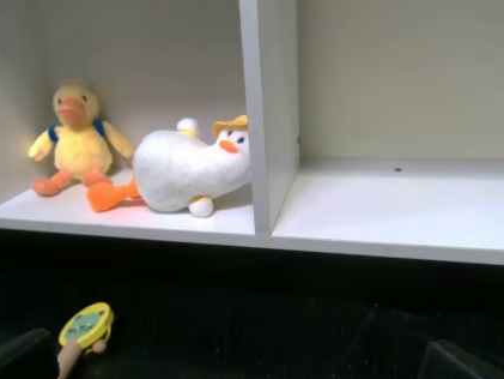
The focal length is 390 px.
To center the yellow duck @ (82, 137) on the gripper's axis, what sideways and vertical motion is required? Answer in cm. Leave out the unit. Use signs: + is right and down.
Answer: (-19.5, 5.8)
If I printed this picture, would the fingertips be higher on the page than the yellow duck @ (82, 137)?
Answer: no
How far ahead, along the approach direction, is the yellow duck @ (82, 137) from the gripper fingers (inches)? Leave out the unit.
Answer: 14.5
